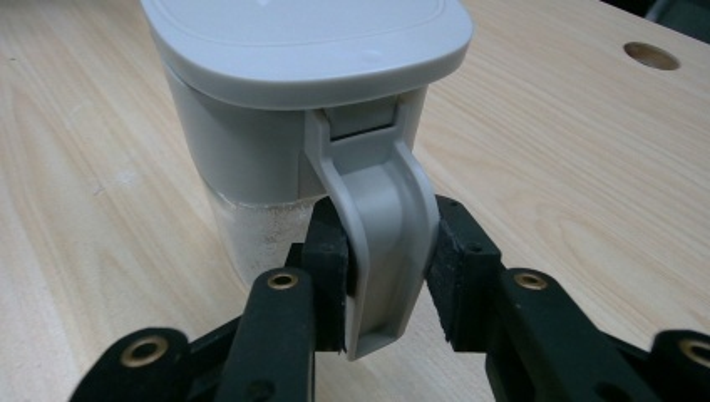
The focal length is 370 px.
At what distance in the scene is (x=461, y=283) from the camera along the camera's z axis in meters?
0.076

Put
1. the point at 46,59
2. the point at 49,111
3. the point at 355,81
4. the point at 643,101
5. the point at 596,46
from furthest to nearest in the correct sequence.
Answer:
the point at 596,46
the point at 643,101
the point at 46,59
the point at 49,111
the point at 355,81

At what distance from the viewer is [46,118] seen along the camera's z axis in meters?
0.213

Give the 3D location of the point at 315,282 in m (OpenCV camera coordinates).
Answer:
(-0.008, 0.017, 0.076)

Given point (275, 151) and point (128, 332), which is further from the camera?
point (128, 332)

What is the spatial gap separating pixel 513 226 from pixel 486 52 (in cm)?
18.5

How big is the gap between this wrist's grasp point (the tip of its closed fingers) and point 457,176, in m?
0.117

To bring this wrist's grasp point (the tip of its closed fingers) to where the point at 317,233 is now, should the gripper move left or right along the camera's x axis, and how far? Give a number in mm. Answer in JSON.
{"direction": "left", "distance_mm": 17}

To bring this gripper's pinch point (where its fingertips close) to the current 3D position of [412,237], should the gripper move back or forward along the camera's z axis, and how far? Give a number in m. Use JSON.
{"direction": "back", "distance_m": 0.023}

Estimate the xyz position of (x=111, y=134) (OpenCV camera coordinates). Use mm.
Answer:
(-140, -38, 209)

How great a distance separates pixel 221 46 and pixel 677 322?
0.723ft

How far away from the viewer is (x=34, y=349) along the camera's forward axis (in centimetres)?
13.6

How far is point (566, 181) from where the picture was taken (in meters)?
0.221

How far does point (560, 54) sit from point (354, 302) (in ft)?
1.104

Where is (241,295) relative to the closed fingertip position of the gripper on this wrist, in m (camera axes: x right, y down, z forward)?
(-0.057, 0.035, 0.045)

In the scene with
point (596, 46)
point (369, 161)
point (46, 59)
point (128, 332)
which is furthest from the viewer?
point (596, 46)

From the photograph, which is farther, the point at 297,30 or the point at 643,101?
the point at 643,101

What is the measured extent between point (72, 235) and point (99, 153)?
54mm

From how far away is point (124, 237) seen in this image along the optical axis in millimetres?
169

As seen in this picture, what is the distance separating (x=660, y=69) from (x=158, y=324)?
431 millimetres

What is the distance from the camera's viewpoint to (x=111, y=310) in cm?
14.8

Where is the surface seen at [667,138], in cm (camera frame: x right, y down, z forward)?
(22.5, -4.5, 26.0)

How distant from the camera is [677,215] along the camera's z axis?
0.698 feet

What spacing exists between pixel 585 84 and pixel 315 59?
308 millimetres

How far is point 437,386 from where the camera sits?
0.466 feet

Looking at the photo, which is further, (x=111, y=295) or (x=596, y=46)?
(x=596, y=46)

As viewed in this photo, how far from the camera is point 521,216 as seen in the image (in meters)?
0.200
